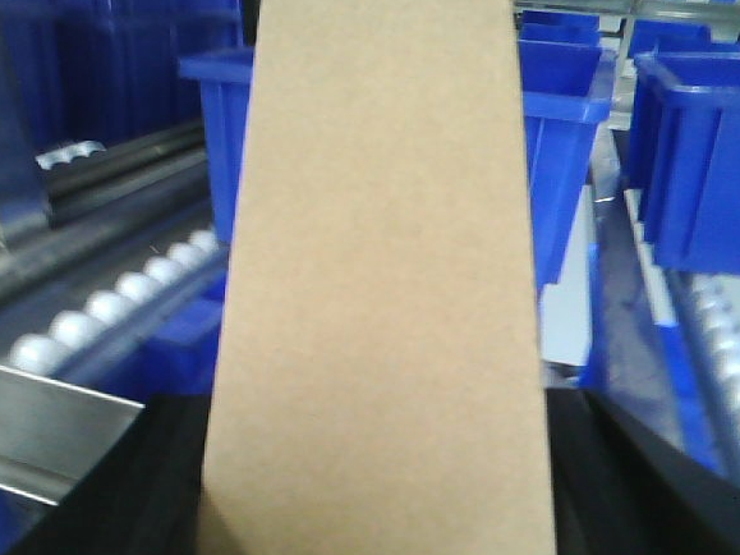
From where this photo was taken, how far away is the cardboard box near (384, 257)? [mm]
About 95 mm
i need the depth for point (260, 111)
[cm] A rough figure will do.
About 10 cm
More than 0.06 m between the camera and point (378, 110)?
Yes
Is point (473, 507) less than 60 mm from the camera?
No
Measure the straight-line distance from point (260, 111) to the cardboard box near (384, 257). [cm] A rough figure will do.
About 3 cm
